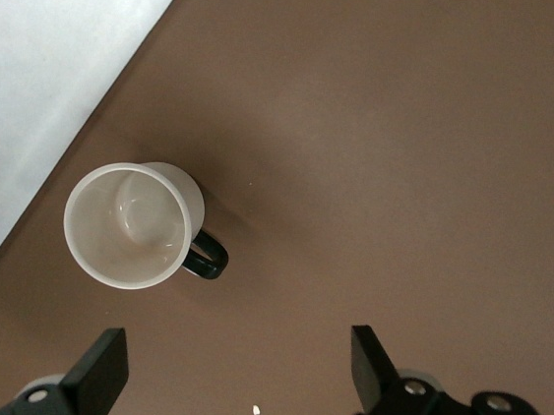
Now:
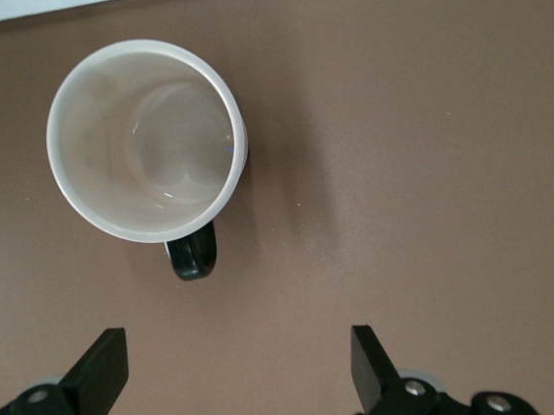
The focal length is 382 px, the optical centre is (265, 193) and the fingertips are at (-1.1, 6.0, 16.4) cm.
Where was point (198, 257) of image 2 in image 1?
[212, 262]
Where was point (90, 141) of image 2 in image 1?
[104, 249]
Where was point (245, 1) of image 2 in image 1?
[121, 101]
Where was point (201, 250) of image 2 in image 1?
[213, 258]
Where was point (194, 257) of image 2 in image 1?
[208, 263]
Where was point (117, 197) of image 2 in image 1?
[143, 266]
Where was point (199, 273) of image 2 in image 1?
[218, 268]
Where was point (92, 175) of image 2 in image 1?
[120, 266]
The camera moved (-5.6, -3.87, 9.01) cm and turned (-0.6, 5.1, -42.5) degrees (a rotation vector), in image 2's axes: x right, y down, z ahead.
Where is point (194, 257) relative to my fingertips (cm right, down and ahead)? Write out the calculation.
Same point in image 1: (208, 263)
Lens distortion: small
With the camera's turn undone = (208, 263) rotated by (0.6, -5.1, 42.5) degrees = (144, 190)
Shift in y = 190 - 257 = -67 px
Pixels from centre = 190 - 193 = -3 px
Depth = (focal length × move down - pixels from centre × move ahead) / shift = (382 × (-3.87) - (-3) × 9.01) / (-67) = (-1478.34 - (-27.03)) / (-67) = -1451.31 / (-67) = 21.7 cm
Right of the camera = (x - centre x) × depth / focal length = (194 - 265) × 21.7 / 382 = -4.0 cm
Down from the camera = (y - centre y) × depth / focal length = (257 - 193) × 21.7 / 382 = 3.6 cm
From the fingertips = (right, down, depth) - fingertips = (-4.0, 3.6, 21.7) - (-1.1, 6.0, 16.4) = (-2.9, -2.4, 5.3) cm
Would closing now pinch that exact spot? no
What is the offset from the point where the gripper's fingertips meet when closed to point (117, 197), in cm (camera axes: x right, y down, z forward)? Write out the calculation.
Same point in image 1: (143, 266)
Lens distortion: small
With the camera's turn undone = (143, 266) rotated by (0.6, -5.1, 42.5) degrees = (91, 147)
Shift in y = 147 - 197 = -50 px
Pixels from centre = 147 - 193 = -46 px
Depth = (focal length × move down - pixels from centre × move ahead) / shift = (382 × (-3.87) - (-46) × 9.01) / (-50) = (-1478.34 - (-414.46)) / (-50) = -1063.88 / (-50) = 21.3 cm
Right of the camera = (x - centre x) × depth / focal length = (117 - 265) × 21.3 / 382 = -8.3 cm
Down from the camera = (y - centre y) × depth / focal length = (197 - 193) × 21.3 / 382 = 0.2 cm
From the fingertips = (right, down, depth) - fingertips = (-8.3, 0.2, 21.3) - (-1.1, 6.0, 16.4) = (-7.2, -5.8, 4.9) cm
Would closing now pinch that exact spot? no
